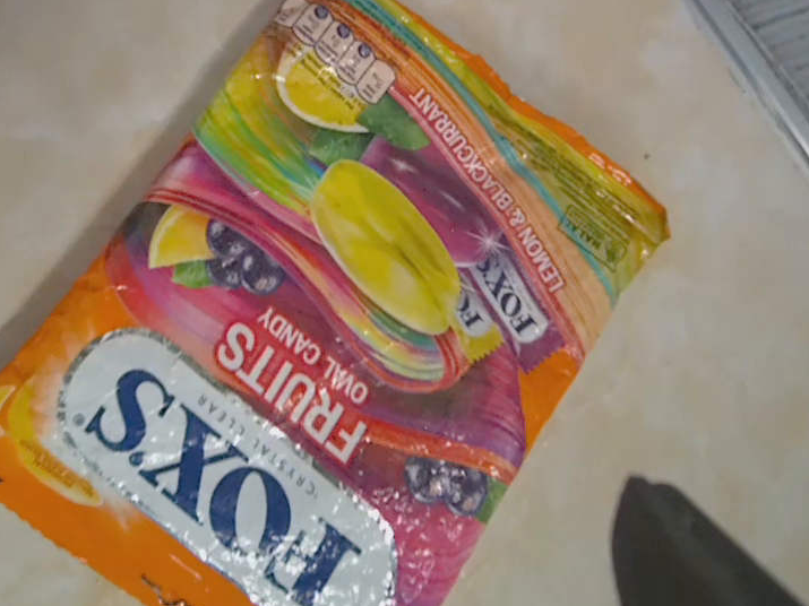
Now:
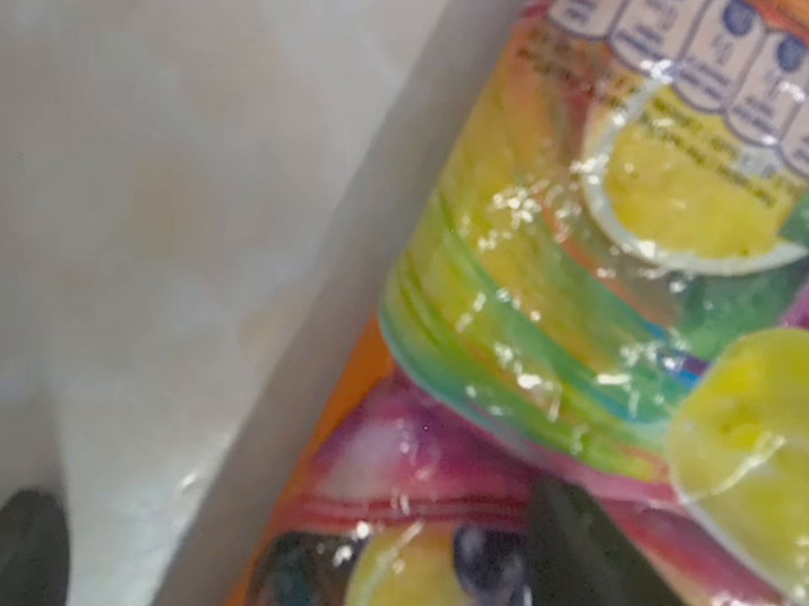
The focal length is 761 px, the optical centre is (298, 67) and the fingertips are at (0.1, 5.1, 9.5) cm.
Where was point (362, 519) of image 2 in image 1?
[169, 196]
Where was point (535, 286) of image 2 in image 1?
[254, 116]
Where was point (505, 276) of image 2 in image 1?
[242, 110]
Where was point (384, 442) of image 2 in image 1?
[183, 166]
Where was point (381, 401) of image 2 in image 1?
[186, 154]
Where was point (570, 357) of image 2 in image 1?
[266, 148]
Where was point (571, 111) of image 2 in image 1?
[275, 53]
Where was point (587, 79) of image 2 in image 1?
[283, 42]
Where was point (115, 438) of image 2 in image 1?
[69, 168]
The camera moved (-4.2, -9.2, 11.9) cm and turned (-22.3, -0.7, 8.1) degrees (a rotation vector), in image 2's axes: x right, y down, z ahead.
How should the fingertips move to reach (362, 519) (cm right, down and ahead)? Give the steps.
Same point in image 1: (169, 196)
Lens distortion: small
Corrected for the turn = (169, 196) rotated by (22.3, 0.7, -8.1) degrees = (176, -87)
Shift in y = -87 − 519 = -606 px
Pixels from centre = -87 − 67 = -154 px
Depth = (focal length × move down − pixels from centre × move ahead) ÷ shift = (761 × (-9.2) − (-154) × 11.9) ÷ (-606) = (-7001.2 − (-1832.6)) ÷ (-606) = -5168.6 ÷ (-606) = 8.5 cm
Right of the camera ≈ 0.7 cm
Down from the camera ≈ 4.7 cm
From the fingertips = (right, down, depth) − fingertips = (0.7, 4.7, 8.5) − (0.1, 5.1, 9.5) = (0.6, -0.4, -1.0) cm
Between the fingers? yes
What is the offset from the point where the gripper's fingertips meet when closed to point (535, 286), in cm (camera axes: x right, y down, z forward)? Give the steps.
Same point in image 1: (254, 116)
Lens distortion: small
Corrected for the turn = (254, 116) rotated by (22.3, 0.7, -8.1) degrees = (247, -183)
Shift in y = -183 − 286 = -469 px
Pixels from centre = -183 − 67 = -250 px
Depth = (focal length × move down − pixels from centre × move ahead) ÷ shift = (761 × (-9.2) − (-250) × 11.9) ÷ (-469) = (-7001.2 − (-2975)) ÷ (-469) = -4026.2 ÷ (-469) = 8.6 cm
Right of the camera ≈ 2.7 cm
Down from the camera ≈ 2.3 cm
From the fingertips = (right, down, depth) − fingertips = (2.7, 2.3, 8.6) − (0.1, 5.1, 9.5) = (2.6, -2.8, -0.9) cm
Between the fingers? no
